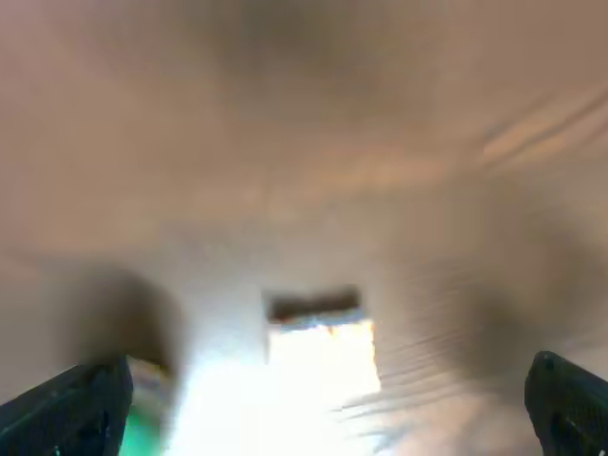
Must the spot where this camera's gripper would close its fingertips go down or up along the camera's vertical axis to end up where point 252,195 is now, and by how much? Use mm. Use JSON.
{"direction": "up", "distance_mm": 55}

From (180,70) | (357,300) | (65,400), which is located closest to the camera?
(65,400)

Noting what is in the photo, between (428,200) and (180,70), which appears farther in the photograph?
(428,200)

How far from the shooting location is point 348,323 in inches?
11.17

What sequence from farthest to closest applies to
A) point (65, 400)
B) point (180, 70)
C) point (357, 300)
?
point (357, 300), point (180, 70), point (65, 400)

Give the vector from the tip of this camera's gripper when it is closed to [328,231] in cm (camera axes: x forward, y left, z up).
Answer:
(18.3, -1.3, 3.2)

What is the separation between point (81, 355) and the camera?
0.863 ft

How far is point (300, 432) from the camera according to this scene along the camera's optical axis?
0.28m

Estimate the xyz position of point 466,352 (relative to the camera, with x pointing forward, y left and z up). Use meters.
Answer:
(0.297, -0.120, -0.092)

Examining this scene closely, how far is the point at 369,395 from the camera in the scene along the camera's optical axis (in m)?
0.29

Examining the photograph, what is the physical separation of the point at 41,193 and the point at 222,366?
155mm

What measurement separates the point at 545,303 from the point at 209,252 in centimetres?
25.0

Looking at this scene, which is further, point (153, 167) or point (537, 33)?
point (537, 33)

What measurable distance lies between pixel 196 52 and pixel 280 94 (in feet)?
0.19

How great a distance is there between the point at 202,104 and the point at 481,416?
29.8cm

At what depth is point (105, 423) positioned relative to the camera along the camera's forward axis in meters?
0.09

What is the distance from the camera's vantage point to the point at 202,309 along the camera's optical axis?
0.889 ft

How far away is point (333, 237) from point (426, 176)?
78mm

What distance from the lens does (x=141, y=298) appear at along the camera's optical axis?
266mm

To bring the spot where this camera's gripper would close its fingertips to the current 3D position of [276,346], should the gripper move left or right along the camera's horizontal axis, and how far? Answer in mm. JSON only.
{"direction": "left", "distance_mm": 22}

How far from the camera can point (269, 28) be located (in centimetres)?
26.7

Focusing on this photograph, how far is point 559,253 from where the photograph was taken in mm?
302

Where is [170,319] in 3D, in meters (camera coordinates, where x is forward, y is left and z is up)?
(0.269, 0.086, -0.059)

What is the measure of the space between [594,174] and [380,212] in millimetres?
174

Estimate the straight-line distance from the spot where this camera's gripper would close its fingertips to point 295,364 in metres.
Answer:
0.20

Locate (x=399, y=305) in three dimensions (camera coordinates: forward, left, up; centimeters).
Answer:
(28.8, -6.8, -5.5)
